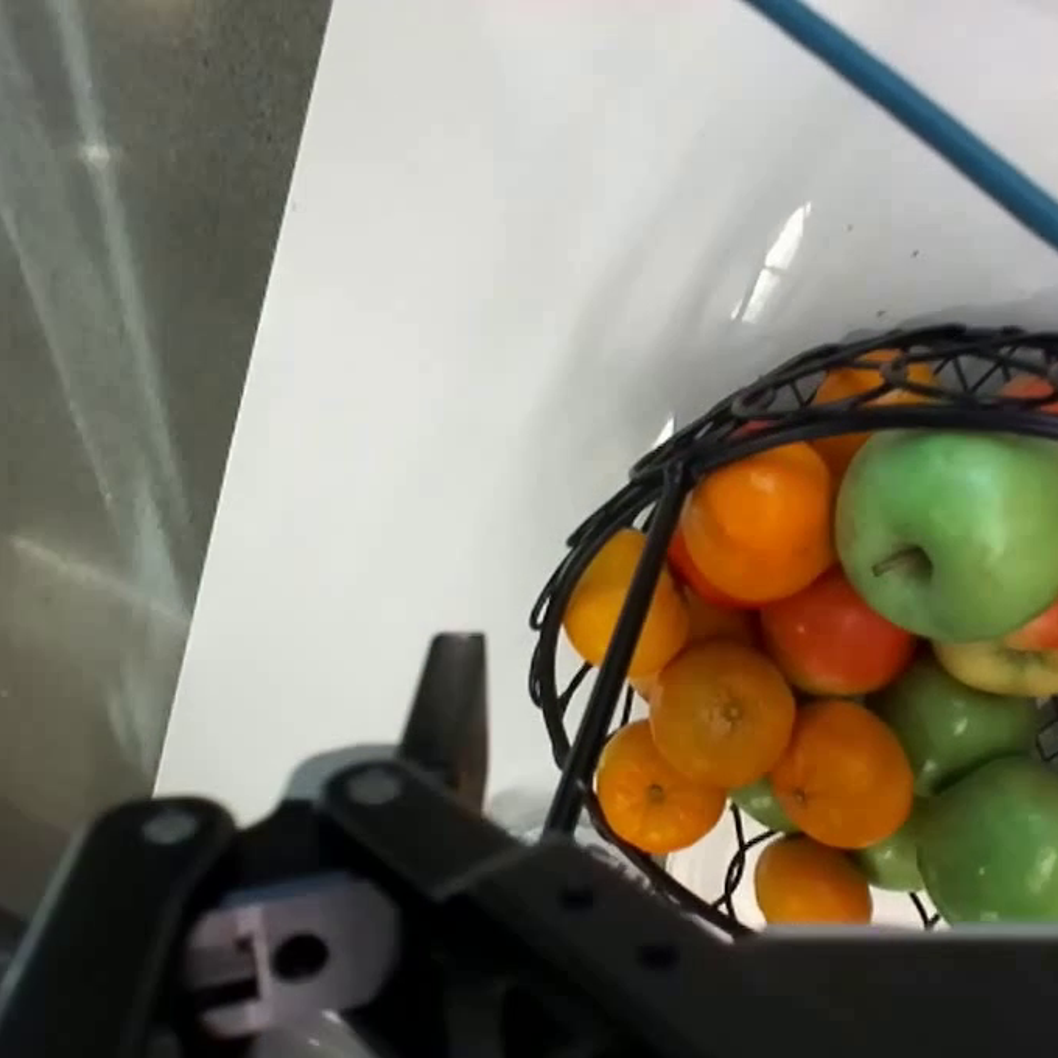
Would the apple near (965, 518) be cut away before the middle if you cropped the photo bit by bit from its right side?

yes

Which way do you tap the apple, left or right in this view, to close the gap between it and the round clementine near (724, 705)?

left

Should a person facing the camera turn left to look at the round clementine near (724, 705)?

yes

Turn the image upside down: which of the round clementine near (724, 705) or the apple would now appear higher?

the round clementine

